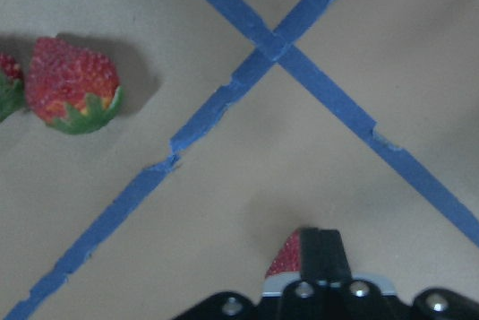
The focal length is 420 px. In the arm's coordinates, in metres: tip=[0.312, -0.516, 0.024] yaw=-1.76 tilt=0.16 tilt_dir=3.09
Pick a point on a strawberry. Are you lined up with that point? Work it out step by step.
Strawberry: pixel (74, 91)
Where the gripper would land: (313, 217)
Offset right in the image ≈ -0.084 m
Offset up in the image ≈ 0.066 m
Image right, in the arm's axes = (cos(yaw), sin(yaw)) = (cos(-1.76), sin(-1.76)) = (-0.188, -0.982)
Image up, in the arm's axes = (-sin(yaw), cos(yaw)) = (0.982, -0.188)
Move = offset right × image right + offset up × image up = -0.084 × (-0.188, -0.982) + 0.066 × (0.982, -0.188) = (0.081, 0.070) m
Target = tip + move = (0.312, -0.516) + (0.081, 0.070) = (0.393, -0.446) m
Distance to move = √(0.081² + 0.070²) = 0.107 m
Lined up (within 0.02 m)? 0.107 ≥ 0.02, so no
